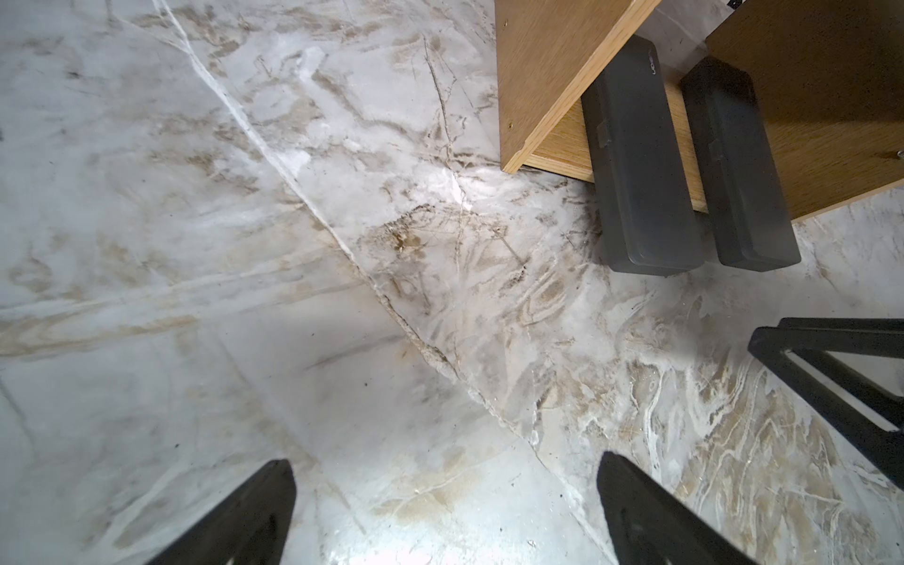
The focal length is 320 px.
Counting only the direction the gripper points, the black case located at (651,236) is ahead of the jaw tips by 15.6 centimetres.
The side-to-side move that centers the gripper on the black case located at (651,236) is 14.5 centimetres to the right.
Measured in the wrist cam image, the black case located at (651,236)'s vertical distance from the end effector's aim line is 2.0 centimetres up.
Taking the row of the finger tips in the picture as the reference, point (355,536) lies below it.
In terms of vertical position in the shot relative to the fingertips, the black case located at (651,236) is further up.
